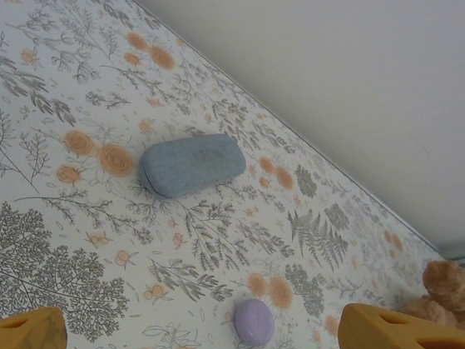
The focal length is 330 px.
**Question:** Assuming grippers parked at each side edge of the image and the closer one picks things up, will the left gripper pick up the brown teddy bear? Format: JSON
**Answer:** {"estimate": "no"}

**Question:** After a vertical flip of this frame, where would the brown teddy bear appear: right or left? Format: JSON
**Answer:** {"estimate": "right"}

